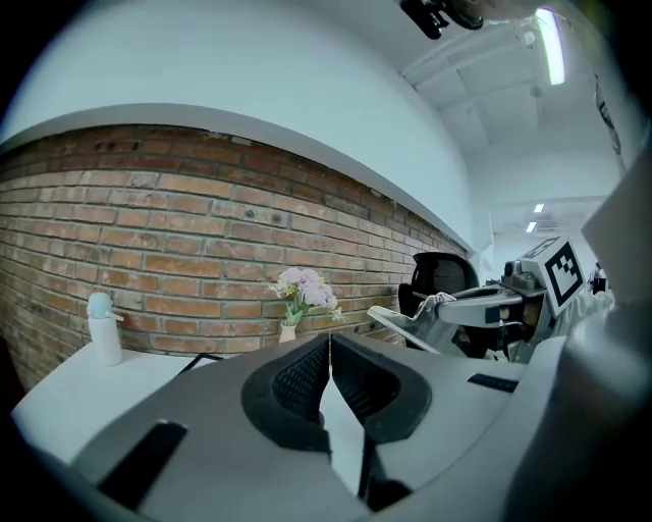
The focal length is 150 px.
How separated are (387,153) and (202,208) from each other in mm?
687

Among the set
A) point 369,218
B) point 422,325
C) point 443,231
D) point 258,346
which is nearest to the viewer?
point 422,325

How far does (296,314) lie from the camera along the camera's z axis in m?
0.403

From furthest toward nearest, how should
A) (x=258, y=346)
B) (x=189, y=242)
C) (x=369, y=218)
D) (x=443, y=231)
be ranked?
(x=443, y=231)
(x=369, y=218)
(x=258, y=346)
(x=189, y=242)

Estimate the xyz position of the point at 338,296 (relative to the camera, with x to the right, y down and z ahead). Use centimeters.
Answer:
(4.4, 14.3, 59.4)

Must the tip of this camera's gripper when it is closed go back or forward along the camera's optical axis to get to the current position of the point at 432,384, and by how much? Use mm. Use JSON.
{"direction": "back", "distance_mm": 70}

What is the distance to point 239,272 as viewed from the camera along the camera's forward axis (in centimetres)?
41.0

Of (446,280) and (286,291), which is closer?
(286,291)

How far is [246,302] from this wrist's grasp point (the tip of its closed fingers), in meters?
0.404

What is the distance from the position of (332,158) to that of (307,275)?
391 millimetres

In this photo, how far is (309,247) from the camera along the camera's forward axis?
1.726ft

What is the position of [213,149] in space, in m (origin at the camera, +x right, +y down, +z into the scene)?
(-0.349, -0.339, 0.345)

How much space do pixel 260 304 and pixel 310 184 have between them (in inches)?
17.45

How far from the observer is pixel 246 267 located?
42.0cm

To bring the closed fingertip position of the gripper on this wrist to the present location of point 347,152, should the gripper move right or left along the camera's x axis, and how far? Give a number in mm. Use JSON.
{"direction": "right", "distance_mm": 57}

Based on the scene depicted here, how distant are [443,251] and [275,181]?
4.731 feet

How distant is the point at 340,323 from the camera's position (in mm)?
599

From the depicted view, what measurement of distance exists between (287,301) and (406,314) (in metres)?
0.568

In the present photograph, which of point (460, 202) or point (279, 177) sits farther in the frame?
point (460, 202)

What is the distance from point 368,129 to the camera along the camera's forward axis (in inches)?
18.49

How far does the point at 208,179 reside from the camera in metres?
0.350

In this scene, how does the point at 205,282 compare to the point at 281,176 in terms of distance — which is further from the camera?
the point at 281,176

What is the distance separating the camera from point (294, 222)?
497 millimetres

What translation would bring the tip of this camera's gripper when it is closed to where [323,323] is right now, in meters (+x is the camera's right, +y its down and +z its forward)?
(-0.024, 0.189, 0.448)

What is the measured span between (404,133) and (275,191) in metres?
0.725

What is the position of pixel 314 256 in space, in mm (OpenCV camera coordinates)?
(-47, -13, 537)

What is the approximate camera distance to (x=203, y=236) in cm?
35.4
